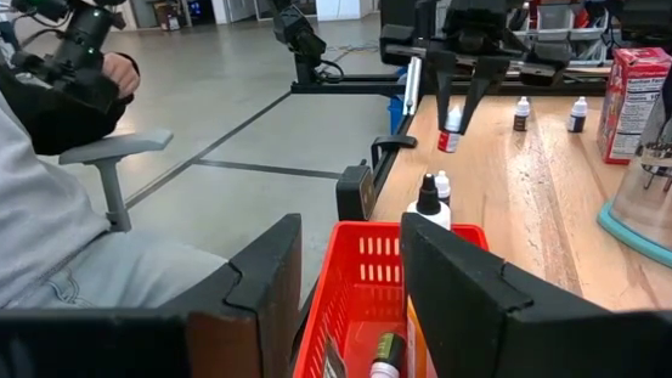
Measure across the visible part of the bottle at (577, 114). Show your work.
Real span ≈ 4.8 cm
Edge pixels: (574, 131), (582, 97)
Span in the image = √((582 - 574)² + (131 - 97)²) = 35 px
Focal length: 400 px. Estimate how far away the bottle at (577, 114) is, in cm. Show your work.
Distance from the camera = focal length × real span / span in the image = 400 × 4.8 / 35 = 54.9 cm
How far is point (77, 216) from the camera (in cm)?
71.3
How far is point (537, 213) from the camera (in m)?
0.400
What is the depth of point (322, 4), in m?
5.421
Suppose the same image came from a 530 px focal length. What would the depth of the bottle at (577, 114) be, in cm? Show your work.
Distance from the camera = focal length × real span / span in the image = 530 × 4.8 / 35 = 72.7 cm
